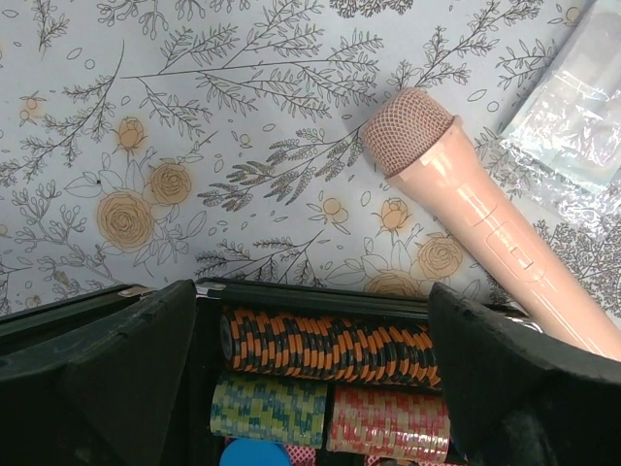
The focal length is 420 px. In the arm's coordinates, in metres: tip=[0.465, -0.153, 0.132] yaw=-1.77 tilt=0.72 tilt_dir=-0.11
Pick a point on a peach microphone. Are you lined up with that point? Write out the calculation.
Peach microphone: at (413, 136)
Where the gripper would land if lowered vertically: (325, 239)
Gap right in the picture: about 0.045 m
Gap up in the picture: about 0.059 m
Picture right, in the arm's axes = (cos(yaw), sin(yaw)) = (cos(-1.77), sin(-1.77)) = (-0.198, -0.980)
Picture up, in the arm's axes = (-sin(yaw), cos(yaw)) = (0.980, -0.198)
Move = gap right * picture right + gap up * picture up = 0.045 * (-0.198, -0.980) + 0.059 * (0.980, -0.198) = (0.049, -0.056) m
Goal = tip + move = (0.465, -0.153) + (0.049, -0.056) = (0.514, -0.209) m
Length of the move = sqrt(0.049^2 + (-0.056)^2) = 0.074 m
Lined up (within 0.02 m)? 0.074 >= 0.02, so no
